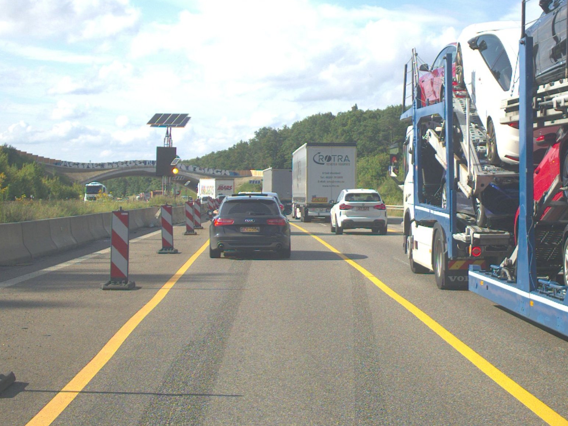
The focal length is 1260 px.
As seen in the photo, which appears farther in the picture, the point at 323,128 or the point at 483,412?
the point at 323,128

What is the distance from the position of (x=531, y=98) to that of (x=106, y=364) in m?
5.79

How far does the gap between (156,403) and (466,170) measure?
31.8 ft

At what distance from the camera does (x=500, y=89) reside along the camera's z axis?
17249mm

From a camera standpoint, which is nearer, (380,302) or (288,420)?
(288,420)

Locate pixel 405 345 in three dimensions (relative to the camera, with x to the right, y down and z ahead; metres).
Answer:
(1.23, 1.34, 12.76)

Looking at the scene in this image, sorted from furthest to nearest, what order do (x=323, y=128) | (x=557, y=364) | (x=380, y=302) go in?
1. (x=323, y=128)
2. (x=380, y=302)
3. (x=557, y=364)

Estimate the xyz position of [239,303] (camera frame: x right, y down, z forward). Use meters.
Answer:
(-0.60, 1.22, 17.04)

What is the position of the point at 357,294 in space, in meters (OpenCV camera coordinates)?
(1.11, 1.21, 18.82)

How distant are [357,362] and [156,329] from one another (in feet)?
10.5

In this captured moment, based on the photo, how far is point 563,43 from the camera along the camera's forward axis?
13.0 m

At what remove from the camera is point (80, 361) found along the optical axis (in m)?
11.3

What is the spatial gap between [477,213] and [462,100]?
2.14 meters

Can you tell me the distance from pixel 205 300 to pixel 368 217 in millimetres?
27782

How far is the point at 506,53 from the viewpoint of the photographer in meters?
17.4

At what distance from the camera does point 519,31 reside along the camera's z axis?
694 inches

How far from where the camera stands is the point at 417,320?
49.5ft

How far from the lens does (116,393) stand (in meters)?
9.56

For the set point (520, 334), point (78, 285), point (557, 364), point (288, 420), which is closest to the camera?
point (288, 420)

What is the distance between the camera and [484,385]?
10.2m

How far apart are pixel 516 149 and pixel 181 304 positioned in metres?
4.89

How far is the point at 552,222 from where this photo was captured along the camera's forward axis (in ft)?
42.0
